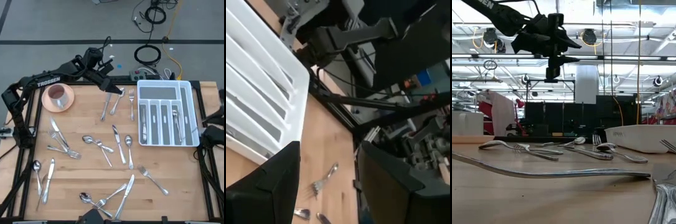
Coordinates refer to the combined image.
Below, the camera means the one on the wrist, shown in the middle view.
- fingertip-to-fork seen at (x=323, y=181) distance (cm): 43.8
